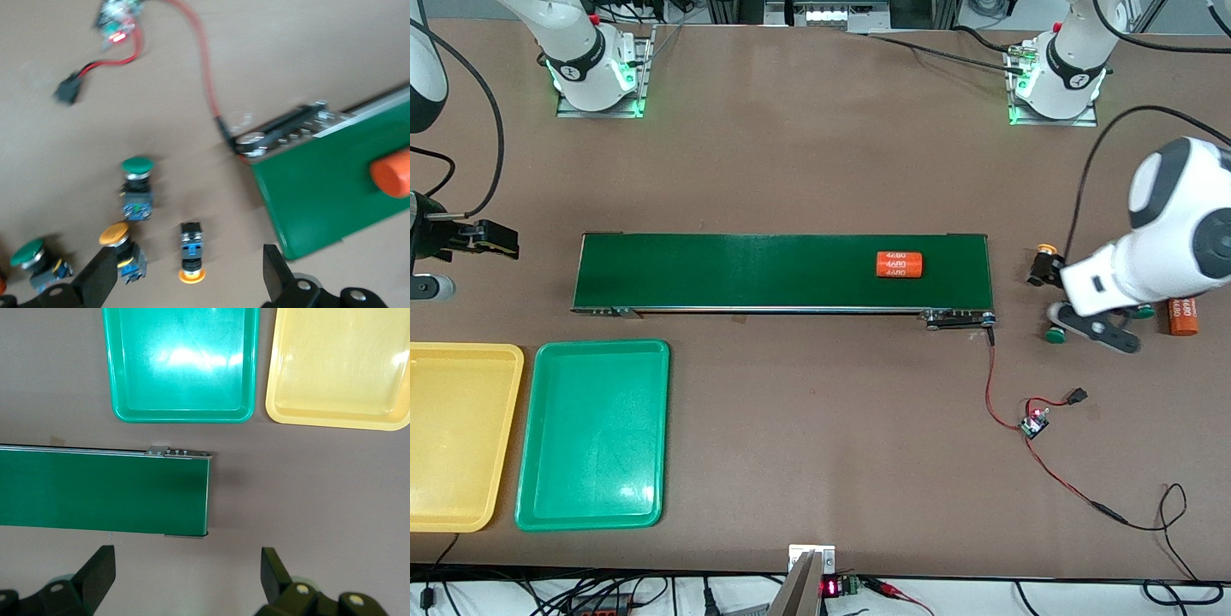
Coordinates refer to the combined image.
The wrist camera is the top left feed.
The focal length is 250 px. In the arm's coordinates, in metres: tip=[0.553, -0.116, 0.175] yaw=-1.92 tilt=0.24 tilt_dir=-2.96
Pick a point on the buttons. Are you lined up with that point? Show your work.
Buttons: pixel (193, 249)
Going straight down, the gripper lands at: (182, 163)
Offset right in the picture: about 0.008 m
Offset up in the picture: about -0.112 m
Picture right, in the arm's axes = (cos(yaw), sin(yaw)) = (cos(-1.92), sin(-1.92)) = (-0.342, -0.940)
Picture up, in the arm's axes = (-sin(yaw), cos(yaw)) = (0.940, -0.342)
Move = offset right * picture right + offset up * picture up = 0.008 * (-0.342, -0.940) + (-0.112) * (0.940, -0.342) = (-0.108, 0.031) m
Target = tip + move = (0.553, -0.116) + (-0.108, 0.031) = (0.445, -0.085) m
Length of the move = sqrt((-0.108)^2 + 0.031^2) = 0.112 m
Lined up (within 0.02 m)? 0.112 >= 0.02, so no
